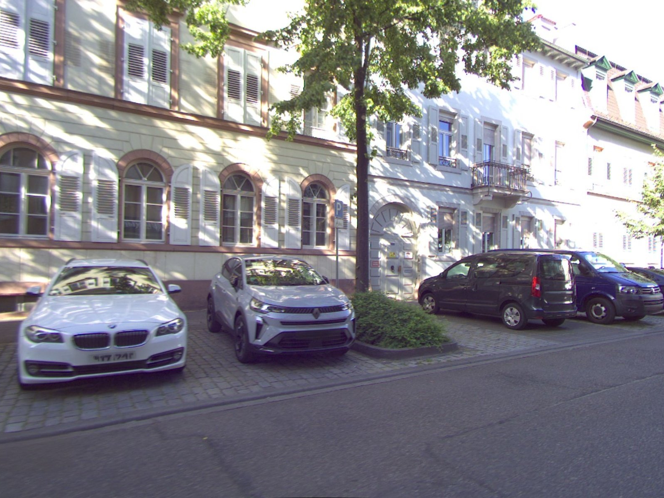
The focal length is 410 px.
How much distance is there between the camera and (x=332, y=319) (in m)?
5.94

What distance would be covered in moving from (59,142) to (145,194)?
2363mm

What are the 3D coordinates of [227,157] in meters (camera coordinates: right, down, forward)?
(-3.08, -2.59, 11.94)

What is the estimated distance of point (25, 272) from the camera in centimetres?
938

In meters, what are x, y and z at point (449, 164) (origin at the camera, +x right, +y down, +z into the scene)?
(4.78, -3.33, 16.86)

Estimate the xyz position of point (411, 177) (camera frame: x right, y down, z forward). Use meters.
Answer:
(2.99, -2.61, 15.61)

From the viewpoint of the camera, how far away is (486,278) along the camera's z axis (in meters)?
10.4

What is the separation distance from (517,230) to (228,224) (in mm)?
13437

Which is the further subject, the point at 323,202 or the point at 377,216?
the point at 377,216

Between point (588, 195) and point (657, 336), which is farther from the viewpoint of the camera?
point (588, 195)

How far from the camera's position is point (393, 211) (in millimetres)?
15605

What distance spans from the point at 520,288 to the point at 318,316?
5945mm

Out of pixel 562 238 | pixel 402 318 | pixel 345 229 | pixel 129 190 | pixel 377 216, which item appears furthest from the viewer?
pixel 562 238

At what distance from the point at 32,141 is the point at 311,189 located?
25.1 ft

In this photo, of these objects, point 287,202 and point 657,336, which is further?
point 287,202

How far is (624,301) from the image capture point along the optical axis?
410 inches

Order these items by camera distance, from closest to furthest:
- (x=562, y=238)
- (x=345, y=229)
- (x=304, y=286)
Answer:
(x=304, y=286) < (x=345, y=229) < (x=562, y=238)

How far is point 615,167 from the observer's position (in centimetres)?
2402

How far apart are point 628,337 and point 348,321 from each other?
6.31 metres

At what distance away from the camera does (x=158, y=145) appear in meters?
10.9

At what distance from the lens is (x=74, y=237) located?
32.4 feet

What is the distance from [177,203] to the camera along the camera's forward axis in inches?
439

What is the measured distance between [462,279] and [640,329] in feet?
13.1
